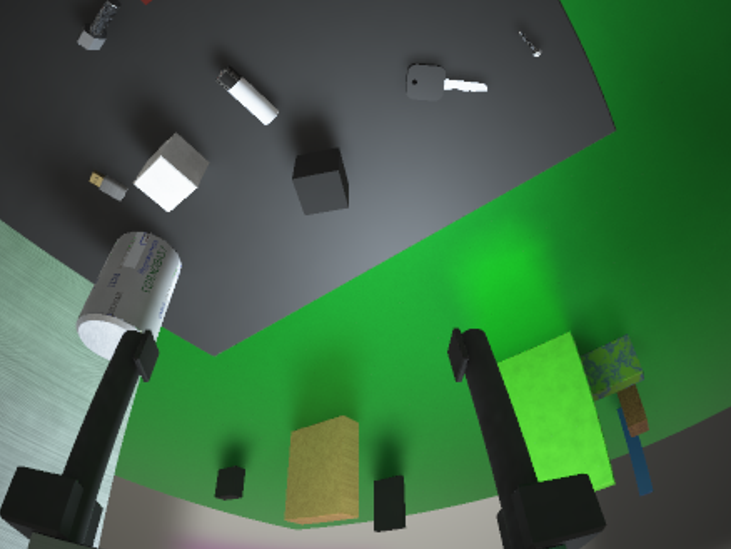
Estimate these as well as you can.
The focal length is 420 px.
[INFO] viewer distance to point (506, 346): 73 inches
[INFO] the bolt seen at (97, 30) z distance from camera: 8 inches
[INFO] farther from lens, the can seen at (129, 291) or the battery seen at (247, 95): the can
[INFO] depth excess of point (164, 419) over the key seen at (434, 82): 85 inches
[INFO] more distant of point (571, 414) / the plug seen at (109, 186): point (571, 414)
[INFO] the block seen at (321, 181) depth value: 12 inches
